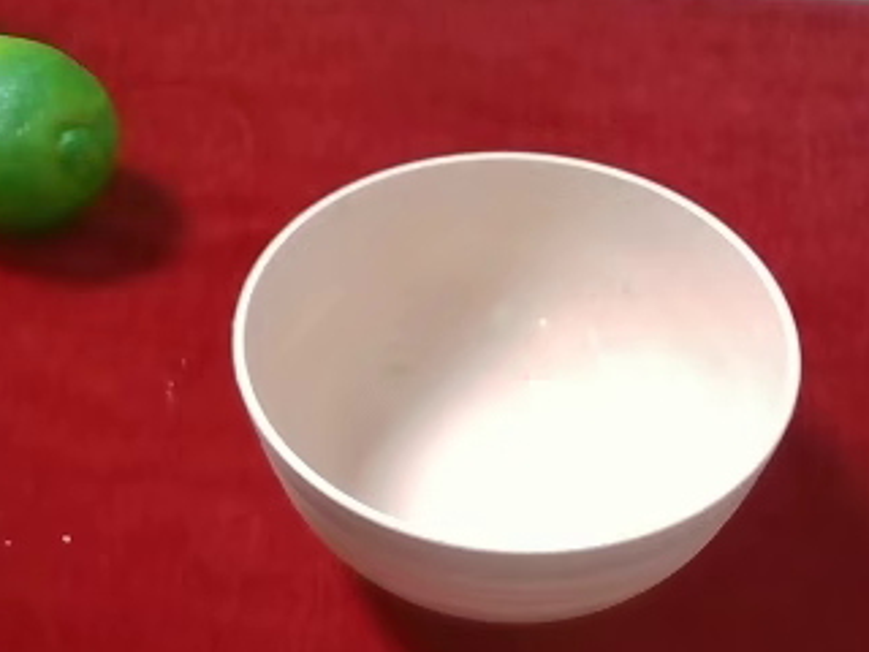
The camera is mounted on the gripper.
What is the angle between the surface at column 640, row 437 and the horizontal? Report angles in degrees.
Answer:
approx. 31 deg
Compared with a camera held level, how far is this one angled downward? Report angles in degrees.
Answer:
approx. 44 deg
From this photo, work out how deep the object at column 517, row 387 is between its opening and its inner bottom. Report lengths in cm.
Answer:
approx. 6.6 centimetres
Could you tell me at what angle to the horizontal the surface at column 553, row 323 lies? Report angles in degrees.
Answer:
approx. 55 deg
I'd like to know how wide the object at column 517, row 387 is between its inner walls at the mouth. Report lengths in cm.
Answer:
approx. 14.1 centimetres
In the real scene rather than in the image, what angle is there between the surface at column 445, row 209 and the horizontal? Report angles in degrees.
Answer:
approx. 76 deg
